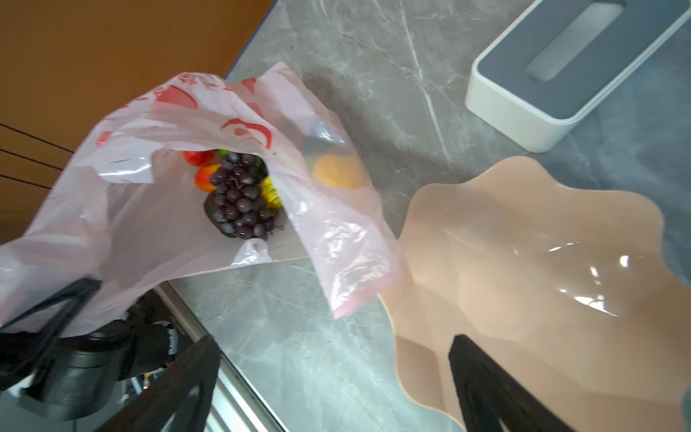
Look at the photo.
The estimated depth of the point at column 303, row 28 from the camera is 49cm.
The camera is separated from the point at column 186, row 48 by 50cm.
From where the picture was taken, the point at column 585, row 217 is about 23cm away.
The range from the camera to the point at column 88, row 46 is 40cm.
A straight line from the point at column 274, row 367 to the point at column 186, row 48 would be 59cm long.
Checking the point at column 274, row 367 against the point at column 388, row 64, the one with less depth is the point at column 274, row 367.
In this image, the depth of the point at column 325, row 73 is roughly 44cm.
